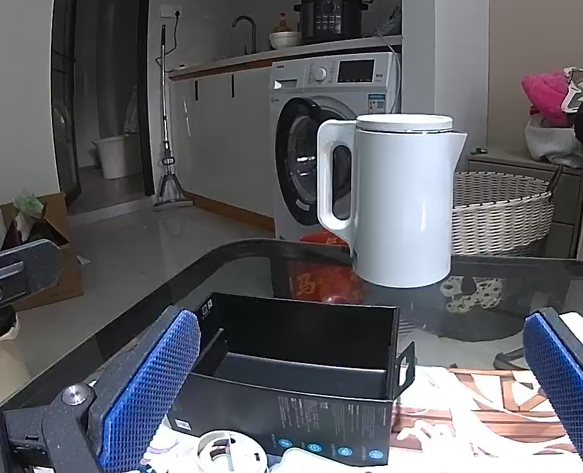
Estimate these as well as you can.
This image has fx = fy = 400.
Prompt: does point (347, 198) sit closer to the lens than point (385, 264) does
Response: No.

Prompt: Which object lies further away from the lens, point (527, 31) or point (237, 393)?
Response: Point (527, 31).

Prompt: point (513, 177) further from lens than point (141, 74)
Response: No.

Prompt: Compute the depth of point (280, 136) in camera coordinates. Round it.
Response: 5 ft.

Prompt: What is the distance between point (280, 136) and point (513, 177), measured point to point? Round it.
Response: 3 ft.

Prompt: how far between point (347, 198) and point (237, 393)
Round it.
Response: 4 ft.

